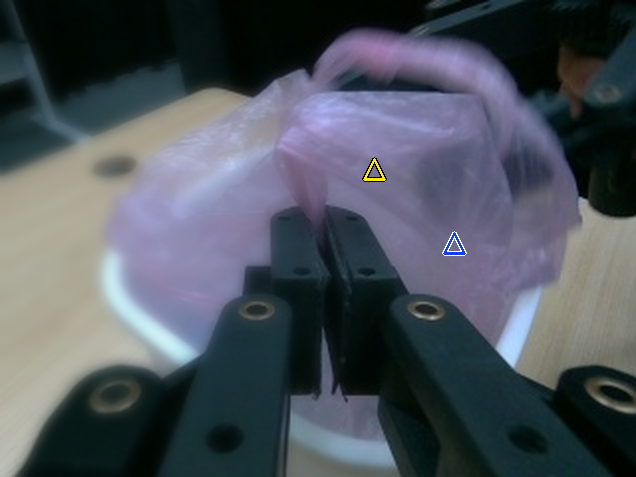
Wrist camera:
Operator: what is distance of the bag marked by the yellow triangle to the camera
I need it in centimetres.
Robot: 10.8 centimeters
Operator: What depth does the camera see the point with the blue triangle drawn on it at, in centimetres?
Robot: 12.1 centimeters
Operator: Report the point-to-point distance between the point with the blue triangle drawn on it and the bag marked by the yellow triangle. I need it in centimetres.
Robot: 3.2 centimeters
